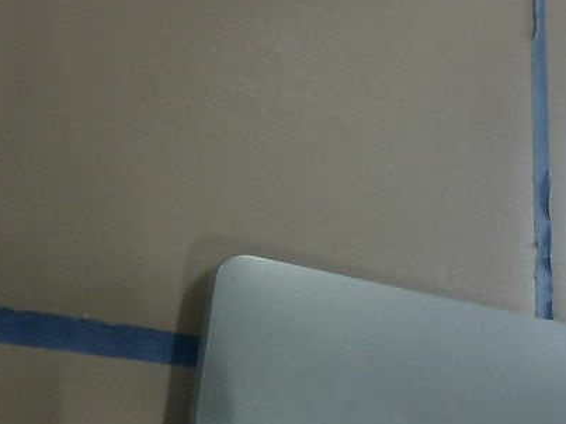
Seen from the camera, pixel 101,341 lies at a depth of 19.3 cm.
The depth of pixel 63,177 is 19.6 cm.
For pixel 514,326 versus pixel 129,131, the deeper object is pixel 514,326.
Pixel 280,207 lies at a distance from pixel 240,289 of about 3.7 cm.
